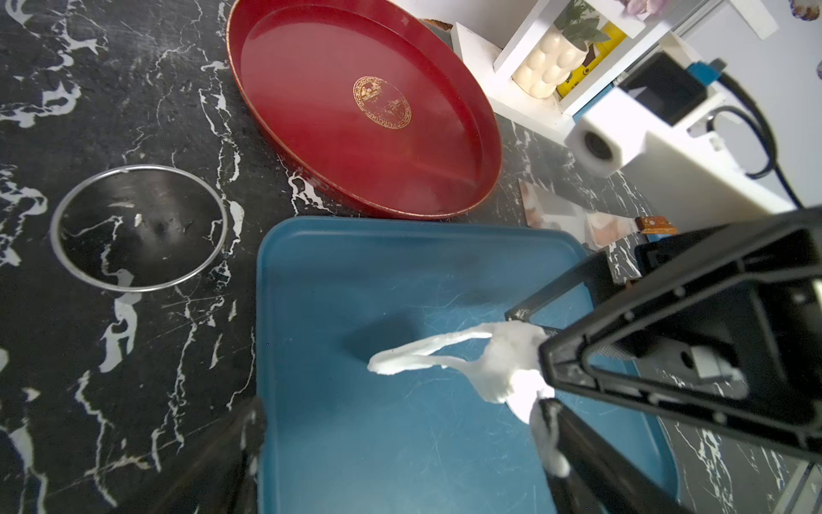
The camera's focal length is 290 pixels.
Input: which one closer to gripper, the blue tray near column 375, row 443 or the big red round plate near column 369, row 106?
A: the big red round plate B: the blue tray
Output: B
